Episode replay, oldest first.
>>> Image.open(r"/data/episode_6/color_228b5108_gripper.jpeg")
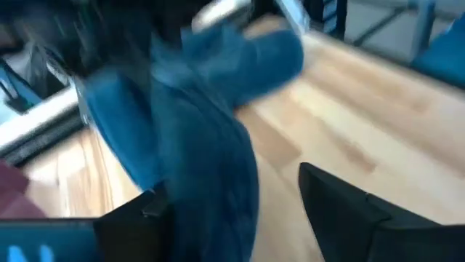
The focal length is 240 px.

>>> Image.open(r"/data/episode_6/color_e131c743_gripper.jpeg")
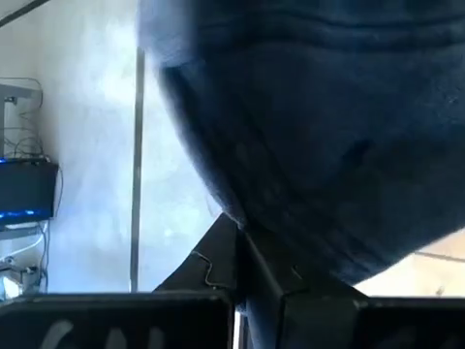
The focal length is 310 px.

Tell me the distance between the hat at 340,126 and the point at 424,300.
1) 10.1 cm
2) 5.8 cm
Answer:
1
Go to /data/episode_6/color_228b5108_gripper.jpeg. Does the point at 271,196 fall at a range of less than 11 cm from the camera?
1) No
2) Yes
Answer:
1
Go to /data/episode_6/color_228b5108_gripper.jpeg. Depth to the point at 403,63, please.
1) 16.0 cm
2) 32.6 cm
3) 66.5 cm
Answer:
2
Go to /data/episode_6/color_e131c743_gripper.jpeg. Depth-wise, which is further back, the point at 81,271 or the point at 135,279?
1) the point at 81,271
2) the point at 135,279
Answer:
1
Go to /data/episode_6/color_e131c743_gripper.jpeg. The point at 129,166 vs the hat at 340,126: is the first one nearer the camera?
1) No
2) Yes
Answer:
1
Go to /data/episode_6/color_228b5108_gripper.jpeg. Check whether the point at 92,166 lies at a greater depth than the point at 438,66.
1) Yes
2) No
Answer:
2
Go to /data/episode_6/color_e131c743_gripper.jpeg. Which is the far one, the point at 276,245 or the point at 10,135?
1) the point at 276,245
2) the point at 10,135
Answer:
2
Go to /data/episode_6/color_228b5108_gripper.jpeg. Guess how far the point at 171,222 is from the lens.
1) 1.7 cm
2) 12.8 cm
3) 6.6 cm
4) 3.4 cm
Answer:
3
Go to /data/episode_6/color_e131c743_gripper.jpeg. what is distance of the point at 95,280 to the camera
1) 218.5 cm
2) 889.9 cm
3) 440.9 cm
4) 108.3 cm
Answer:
1
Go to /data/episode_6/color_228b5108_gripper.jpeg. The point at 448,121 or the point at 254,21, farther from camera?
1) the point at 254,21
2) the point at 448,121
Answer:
1
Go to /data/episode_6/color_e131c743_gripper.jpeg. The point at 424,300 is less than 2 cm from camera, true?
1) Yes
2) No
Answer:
2
